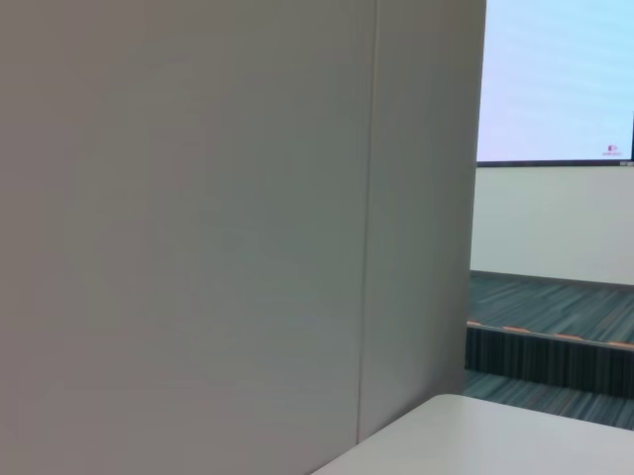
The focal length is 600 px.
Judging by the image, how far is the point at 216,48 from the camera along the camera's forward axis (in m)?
0.427

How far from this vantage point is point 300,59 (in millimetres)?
509

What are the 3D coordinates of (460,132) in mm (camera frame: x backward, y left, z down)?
(-843, -208, -151)

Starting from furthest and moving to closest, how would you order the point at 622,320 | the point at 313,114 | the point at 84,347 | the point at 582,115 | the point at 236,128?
the point at 582,115 → the point at 622,320 → the point at 313,114 → the point at 236,128 → the point at 84,347

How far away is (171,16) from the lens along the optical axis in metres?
0.391

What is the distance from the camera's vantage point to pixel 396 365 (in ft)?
2.355

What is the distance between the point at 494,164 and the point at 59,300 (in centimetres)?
467.8

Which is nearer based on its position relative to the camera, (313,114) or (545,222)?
(313,114)

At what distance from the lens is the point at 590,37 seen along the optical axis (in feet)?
14.142

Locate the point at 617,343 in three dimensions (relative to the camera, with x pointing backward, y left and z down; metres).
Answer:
(-2.896, -1.459, 0.494)

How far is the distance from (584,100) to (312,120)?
4.408 m

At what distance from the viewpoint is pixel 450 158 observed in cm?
82.0

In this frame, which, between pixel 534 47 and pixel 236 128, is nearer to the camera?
pixel 236 128

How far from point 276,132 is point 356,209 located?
0.488ft

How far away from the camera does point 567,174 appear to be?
448.5cm

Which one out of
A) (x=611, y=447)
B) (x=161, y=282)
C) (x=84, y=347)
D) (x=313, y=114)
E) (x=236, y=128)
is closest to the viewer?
(x=84, y=347)

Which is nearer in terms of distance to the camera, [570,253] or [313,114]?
[313,114]

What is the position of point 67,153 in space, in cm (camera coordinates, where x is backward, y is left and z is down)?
(-34.0, 13.6, -4.8)

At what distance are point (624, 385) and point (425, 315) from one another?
2.464 metres

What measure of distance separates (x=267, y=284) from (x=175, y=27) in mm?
209

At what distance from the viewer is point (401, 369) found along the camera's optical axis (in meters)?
0.730

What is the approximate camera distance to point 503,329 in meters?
3.265

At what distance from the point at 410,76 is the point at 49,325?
1.628ft
